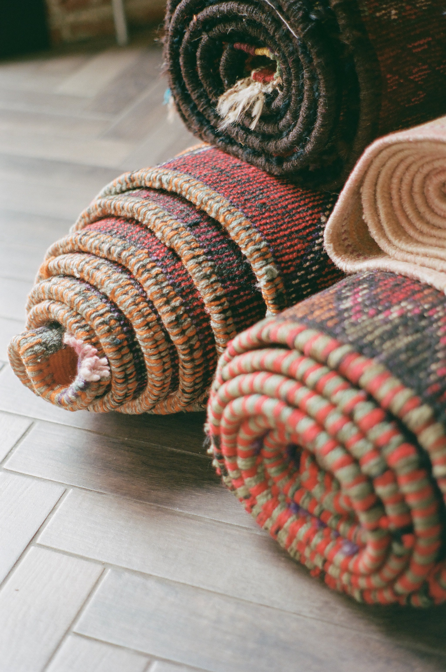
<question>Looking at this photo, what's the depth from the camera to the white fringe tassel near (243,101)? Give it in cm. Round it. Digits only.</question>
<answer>84</answer>
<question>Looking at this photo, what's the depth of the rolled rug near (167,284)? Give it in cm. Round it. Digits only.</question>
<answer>80</answer>
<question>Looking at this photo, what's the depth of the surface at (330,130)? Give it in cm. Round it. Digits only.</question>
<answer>80</answer>
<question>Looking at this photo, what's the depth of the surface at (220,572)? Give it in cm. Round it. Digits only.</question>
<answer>77</answer>
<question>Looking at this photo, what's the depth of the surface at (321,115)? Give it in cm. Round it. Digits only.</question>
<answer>79</answer>
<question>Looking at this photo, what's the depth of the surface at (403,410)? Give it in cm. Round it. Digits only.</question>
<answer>64</answer>
